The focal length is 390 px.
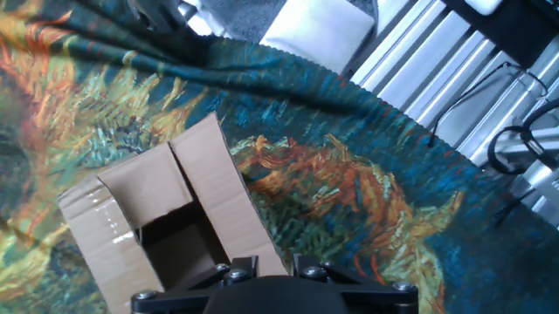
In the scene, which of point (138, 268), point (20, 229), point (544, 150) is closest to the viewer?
point (544, 150)

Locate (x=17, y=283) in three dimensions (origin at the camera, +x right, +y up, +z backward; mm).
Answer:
(-319, -156, -475)

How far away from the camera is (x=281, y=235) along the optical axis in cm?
48.3

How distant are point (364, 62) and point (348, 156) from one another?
0.120 metres

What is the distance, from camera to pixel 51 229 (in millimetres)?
474

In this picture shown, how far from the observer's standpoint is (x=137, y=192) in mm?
344

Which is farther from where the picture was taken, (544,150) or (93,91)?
(93,91)

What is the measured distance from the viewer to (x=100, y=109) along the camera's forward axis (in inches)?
18.96

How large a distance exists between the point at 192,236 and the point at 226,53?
22.2cm

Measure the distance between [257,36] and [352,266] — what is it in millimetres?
304

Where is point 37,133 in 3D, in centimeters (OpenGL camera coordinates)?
(-29.4, 2.5, -47.7)

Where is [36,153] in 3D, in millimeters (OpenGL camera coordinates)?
(-298, -1, -481)

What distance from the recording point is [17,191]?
47.7 cm

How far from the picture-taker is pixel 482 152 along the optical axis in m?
0.493

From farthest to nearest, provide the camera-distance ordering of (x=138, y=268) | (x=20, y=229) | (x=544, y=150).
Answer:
1. (x=20, y=229)
2. (x=138, y=268)
3. (x=544, y=150)

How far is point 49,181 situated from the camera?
48.1 centimetres

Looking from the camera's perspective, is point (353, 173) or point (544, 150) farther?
point (353, 173)

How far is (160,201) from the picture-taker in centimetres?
34.3

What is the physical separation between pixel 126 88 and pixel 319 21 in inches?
9.82

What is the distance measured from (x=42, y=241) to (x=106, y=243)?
0.653ft

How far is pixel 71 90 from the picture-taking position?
48.6 centimetres

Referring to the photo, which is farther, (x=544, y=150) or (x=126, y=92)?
(x=126, y=92)

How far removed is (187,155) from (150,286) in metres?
0.113
